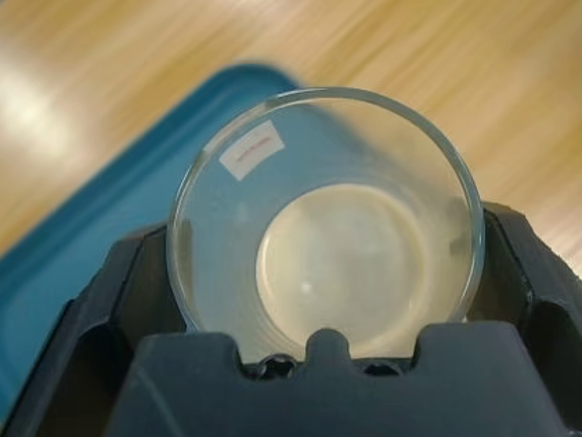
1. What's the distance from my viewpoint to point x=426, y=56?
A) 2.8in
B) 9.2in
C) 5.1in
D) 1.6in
B)
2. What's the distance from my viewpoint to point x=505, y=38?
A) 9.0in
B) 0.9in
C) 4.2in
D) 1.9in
A)
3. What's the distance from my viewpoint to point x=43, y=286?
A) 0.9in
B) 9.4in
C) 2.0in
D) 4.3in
B)
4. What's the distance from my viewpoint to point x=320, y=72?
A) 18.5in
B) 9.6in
B)
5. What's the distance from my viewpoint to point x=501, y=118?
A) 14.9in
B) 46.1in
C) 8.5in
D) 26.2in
C)
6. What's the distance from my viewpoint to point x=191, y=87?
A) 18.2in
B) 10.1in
B)
